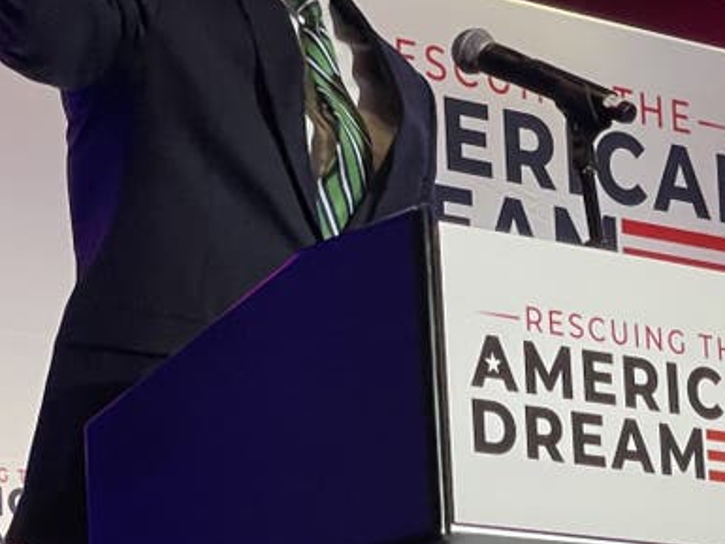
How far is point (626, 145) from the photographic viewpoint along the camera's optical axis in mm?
5949

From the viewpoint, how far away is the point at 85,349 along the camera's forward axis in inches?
72.7

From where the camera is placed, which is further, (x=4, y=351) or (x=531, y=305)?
(x=4, y=351)

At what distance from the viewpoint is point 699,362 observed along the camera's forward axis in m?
1.61

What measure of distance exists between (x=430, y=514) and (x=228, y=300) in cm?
45

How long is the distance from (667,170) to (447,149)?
647mm

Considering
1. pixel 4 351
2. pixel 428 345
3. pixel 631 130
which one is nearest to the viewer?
pixel 428 345

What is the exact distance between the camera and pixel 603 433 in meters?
1.55

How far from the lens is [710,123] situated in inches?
242

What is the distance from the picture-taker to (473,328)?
1.49 m

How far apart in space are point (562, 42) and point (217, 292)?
415cm

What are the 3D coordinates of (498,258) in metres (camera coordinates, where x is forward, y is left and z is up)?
(1.52, -0.08, 0.01)

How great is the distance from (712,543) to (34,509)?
0.54 metres

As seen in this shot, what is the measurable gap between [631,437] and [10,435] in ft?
11.2

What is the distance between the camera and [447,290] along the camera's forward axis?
1483 millimetres

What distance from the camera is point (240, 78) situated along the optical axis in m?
1.94

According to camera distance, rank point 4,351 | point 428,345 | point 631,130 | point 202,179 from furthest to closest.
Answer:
point 631,130 > point 4,351 > point 202,179 > point 428,345

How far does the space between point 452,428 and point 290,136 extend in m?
0.53

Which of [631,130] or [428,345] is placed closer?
[428,345]

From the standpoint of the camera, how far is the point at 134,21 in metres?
1.92

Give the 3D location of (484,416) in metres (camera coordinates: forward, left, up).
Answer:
(1.48, -0.07, -0.08)

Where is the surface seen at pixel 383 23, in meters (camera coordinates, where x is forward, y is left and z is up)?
(5.53, -0.05, 0.54)

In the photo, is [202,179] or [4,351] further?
[4,351]
